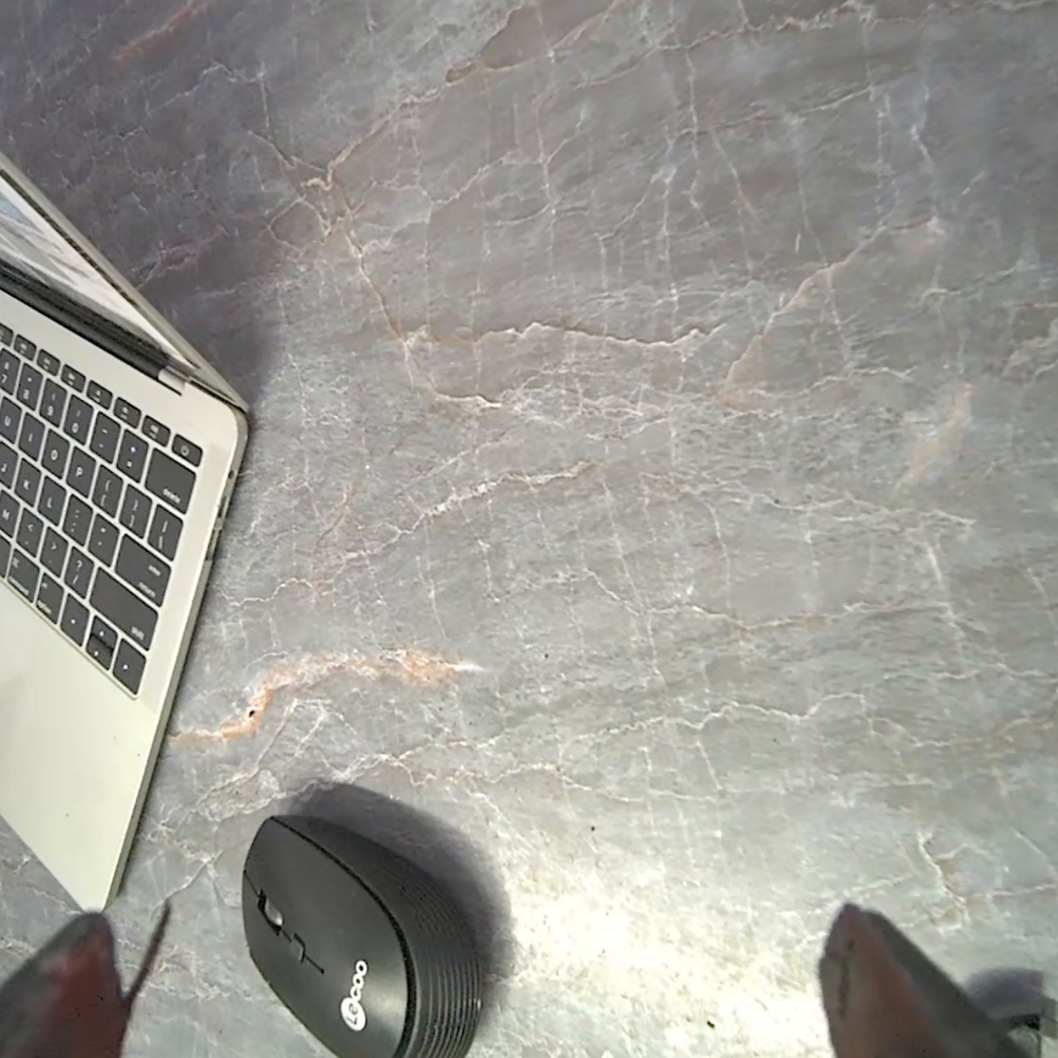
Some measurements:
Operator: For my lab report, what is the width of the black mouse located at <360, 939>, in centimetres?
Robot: I'd say 6.0 centimetres.
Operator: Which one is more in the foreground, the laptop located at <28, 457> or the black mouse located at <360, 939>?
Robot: The black mouse sits closer.
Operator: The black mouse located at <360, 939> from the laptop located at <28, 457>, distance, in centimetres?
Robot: It comes to 25.0 centimetres.
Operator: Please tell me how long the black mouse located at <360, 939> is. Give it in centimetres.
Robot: Looks like 9.3 centimetres.
